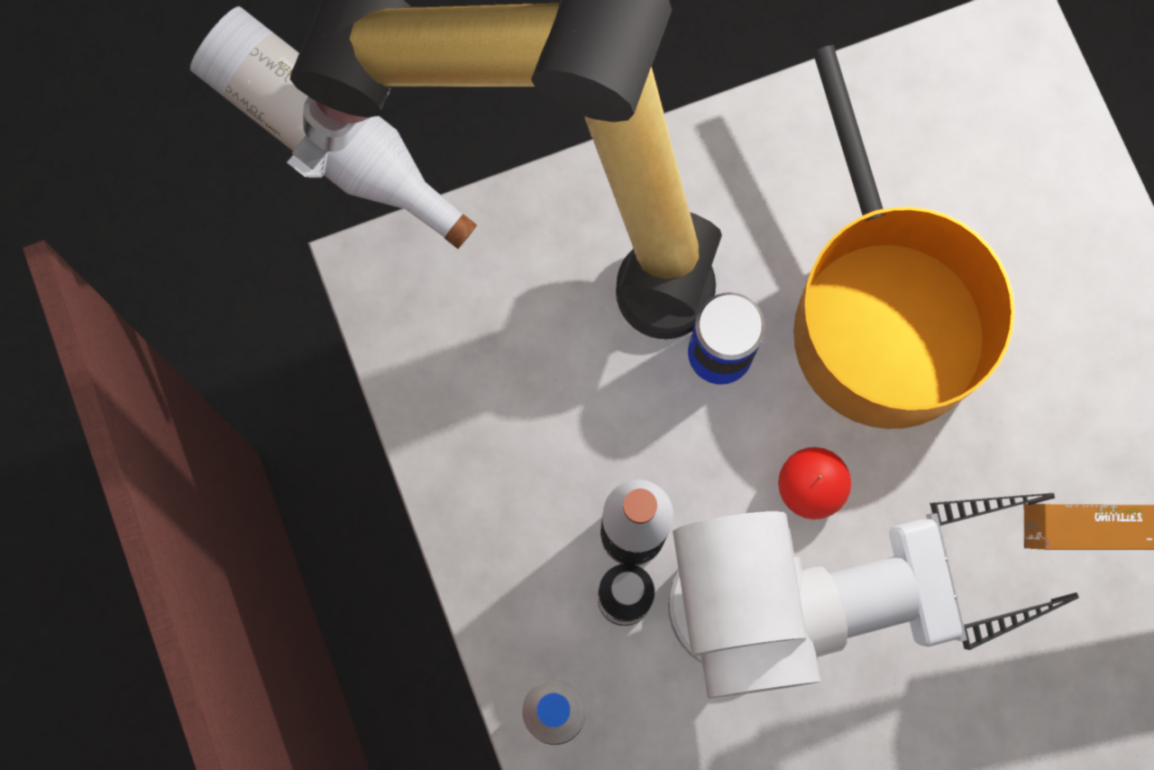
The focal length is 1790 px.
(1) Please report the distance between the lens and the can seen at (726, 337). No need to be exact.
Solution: About 1.7 metres
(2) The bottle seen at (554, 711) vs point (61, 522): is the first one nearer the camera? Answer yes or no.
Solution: Yes
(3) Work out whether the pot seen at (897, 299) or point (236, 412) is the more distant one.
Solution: Point (236, 412)
